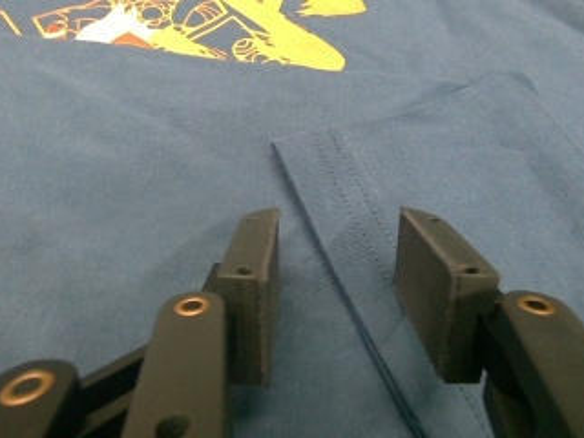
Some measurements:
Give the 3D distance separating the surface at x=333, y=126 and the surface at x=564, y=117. 3.9 in
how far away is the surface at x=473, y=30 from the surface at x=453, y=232 That's roughly 5.6 in.
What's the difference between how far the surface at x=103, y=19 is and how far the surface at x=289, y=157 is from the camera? 1.7 in behind.
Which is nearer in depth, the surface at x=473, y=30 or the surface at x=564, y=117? The nearer one is the surface at x=564, y=117.
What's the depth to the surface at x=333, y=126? 5.0 in or so.
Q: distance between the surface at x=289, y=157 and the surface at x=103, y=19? My estimate is 4.2 in.
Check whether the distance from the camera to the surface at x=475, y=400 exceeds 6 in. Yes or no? no
